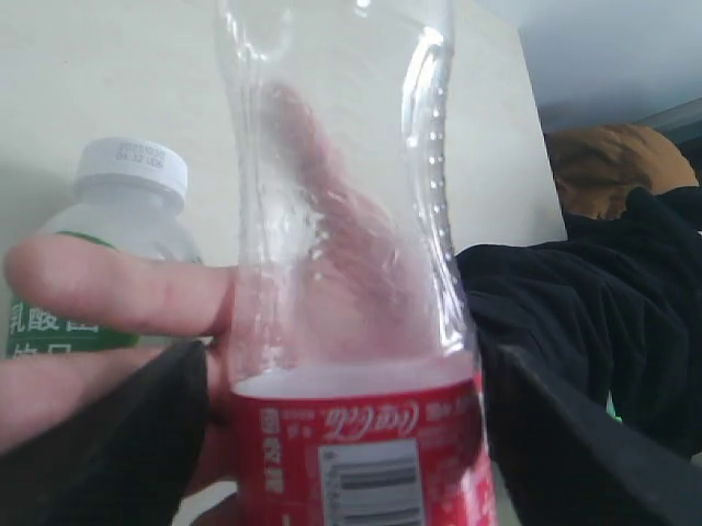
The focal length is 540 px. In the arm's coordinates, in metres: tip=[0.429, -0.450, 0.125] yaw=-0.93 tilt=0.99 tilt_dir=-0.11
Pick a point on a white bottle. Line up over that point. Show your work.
White bottle: at (129, 186)
Going straight down, the gripper lands at: (85, 393)
Error right in the picture ≈ -0.013 m (as if seen from straight overhead; perspective puts the point's pixel right of the landing spot)
Error up in the picture ≈ 0.072 m
Picture right, in the arm's axes = (cos(yaw), sin(yaw)) = (cos(-0.93), sin(-0.93)) = (0.598, -0.802)
Picture up, in the arm's axes = (-sin(yaw), cos(yaw)) = (0.802, 0.598)
Move = error right · picture right + error up · picture up = -0.013 · (0.598, -0.802) + 0.072 · (0.802, 0.598) = (0.050, 0.053) m
Target = tip + move = (0.429, -0.450) + (0.050, 0.053) = (0.479, -0.397) m
Distance to move = √(0.050² + 0.053²) = 0.073 m
Lined up to begin with (within 0.02 m)? 0.073 ≥ 0.02, so no
